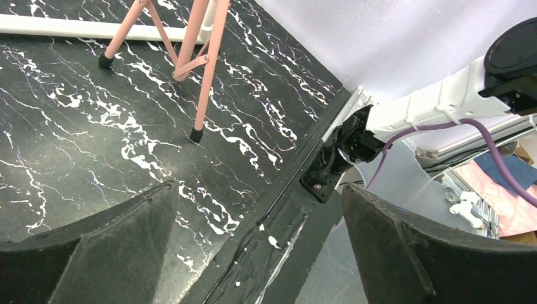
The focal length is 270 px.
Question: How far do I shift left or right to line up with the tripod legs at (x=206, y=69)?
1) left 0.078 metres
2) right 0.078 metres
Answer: 1

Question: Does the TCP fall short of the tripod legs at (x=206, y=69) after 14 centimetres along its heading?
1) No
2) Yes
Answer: 2

